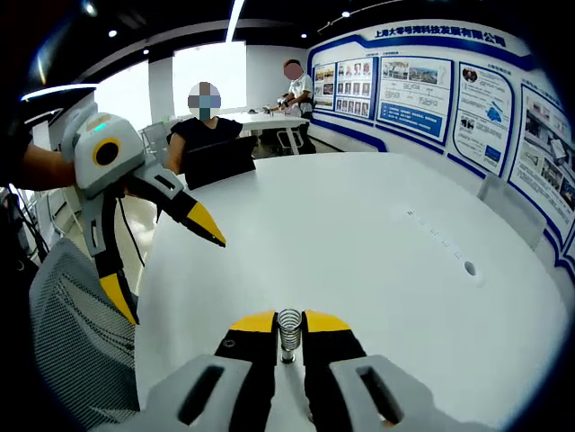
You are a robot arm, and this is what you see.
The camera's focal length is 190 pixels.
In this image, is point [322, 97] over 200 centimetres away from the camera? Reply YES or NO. YES
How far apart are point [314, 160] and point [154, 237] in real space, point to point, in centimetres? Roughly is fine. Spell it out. fifty-nine centimetres
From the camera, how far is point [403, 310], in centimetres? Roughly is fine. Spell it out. twenty-one centimetres
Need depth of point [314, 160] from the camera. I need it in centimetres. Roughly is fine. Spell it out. sixty-nine centimetres
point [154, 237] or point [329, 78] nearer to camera point [154, 237]
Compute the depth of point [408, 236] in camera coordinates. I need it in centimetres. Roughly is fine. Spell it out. thirty-four centimetres
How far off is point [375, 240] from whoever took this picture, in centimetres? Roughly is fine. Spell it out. thirty-three centimetres
